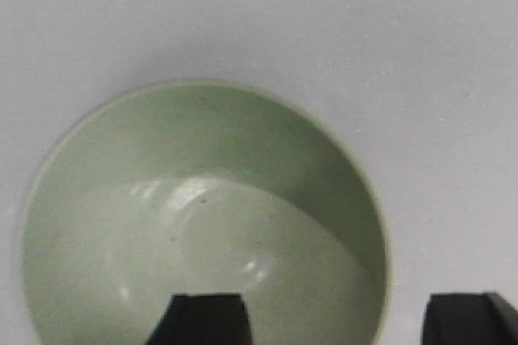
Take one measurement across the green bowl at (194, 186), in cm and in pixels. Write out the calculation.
Real span ≈ 12.9 cm
Edge pixels: (27, 209), (385, 300)
Span in pixels = √((385 - 27)² + (300 - 209)²) = 369 px
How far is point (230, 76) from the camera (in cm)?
27.6
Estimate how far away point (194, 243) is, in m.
0.28
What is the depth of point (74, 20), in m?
0.28
